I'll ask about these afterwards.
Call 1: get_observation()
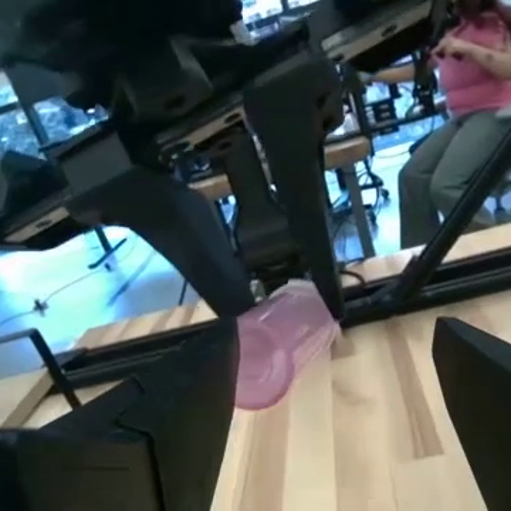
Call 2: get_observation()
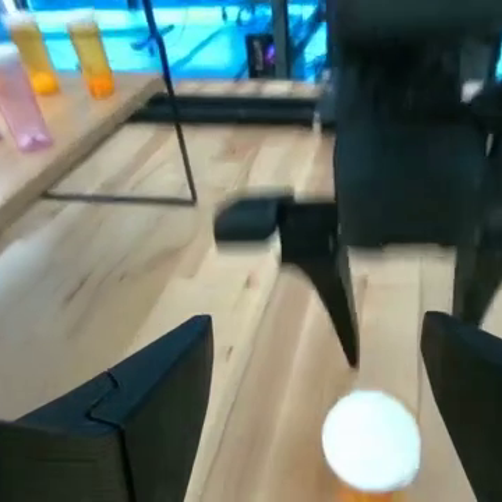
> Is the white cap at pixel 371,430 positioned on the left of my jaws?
no
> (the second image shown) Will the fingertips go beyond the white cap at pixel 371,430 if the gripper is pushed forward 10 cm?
yes
